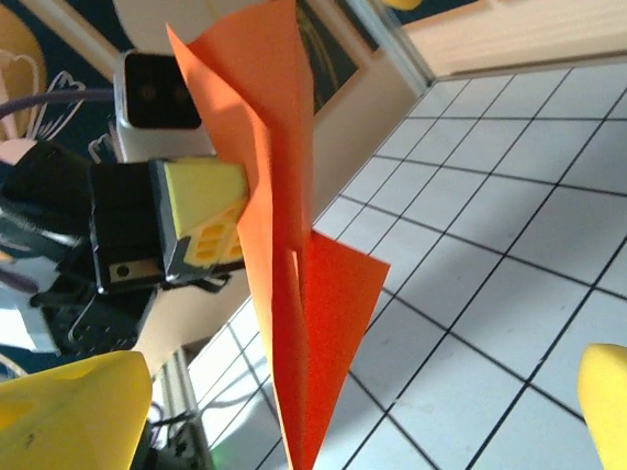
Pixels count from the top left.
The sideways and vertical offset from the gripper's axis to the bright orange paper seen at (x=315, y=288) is 1.7 centimeters left and 3.9 centimeters down.
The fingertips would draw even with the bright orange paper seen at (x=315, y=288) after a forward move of 8.2 centimeters.
